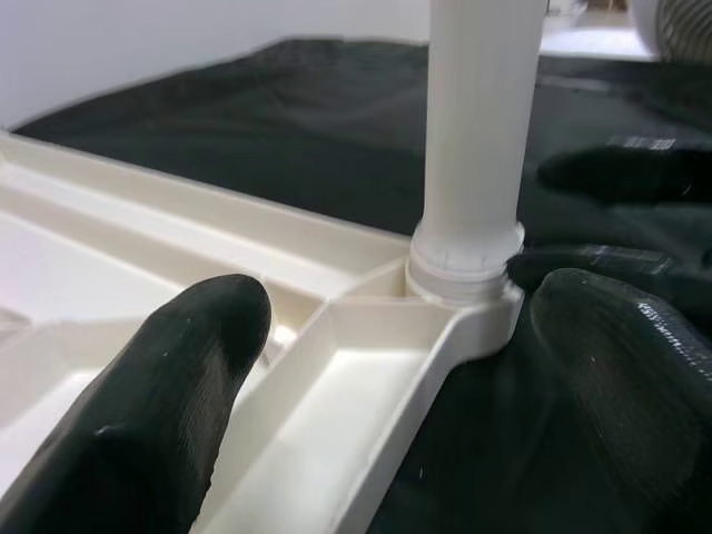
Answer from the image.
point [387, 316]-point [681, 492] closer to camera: Point [681, 492]
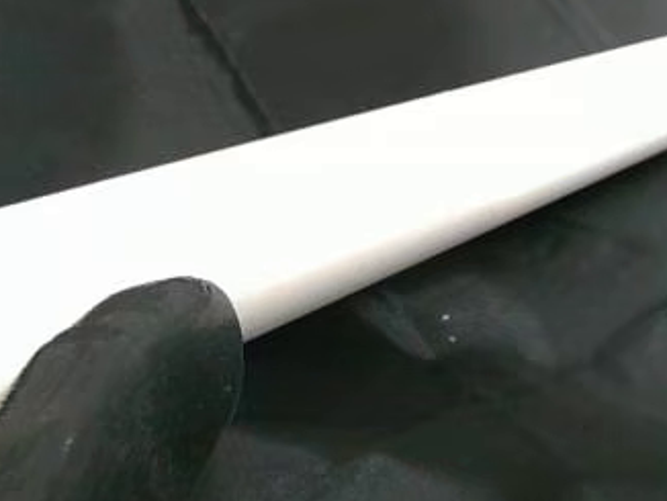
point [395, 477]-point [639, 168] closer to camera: Point [395, 477]
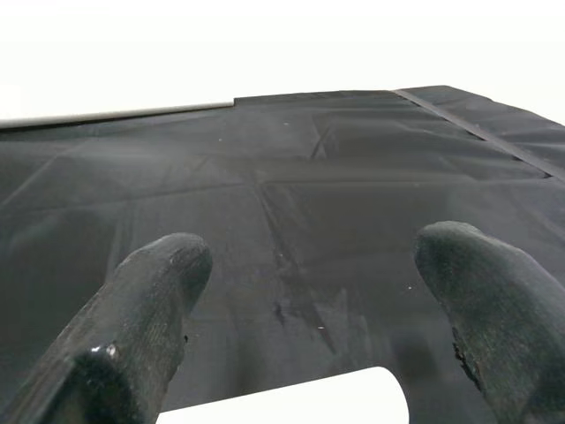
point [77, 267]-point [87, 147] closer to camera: Point [77, 267]
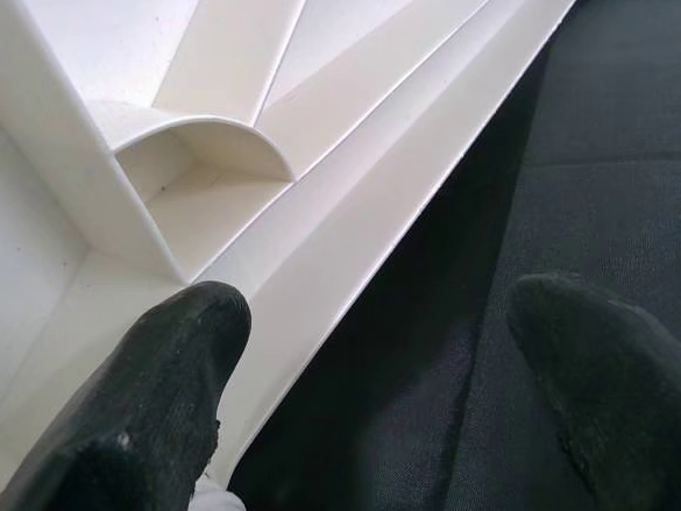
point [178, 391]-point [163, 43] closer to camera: Point [178, 391]
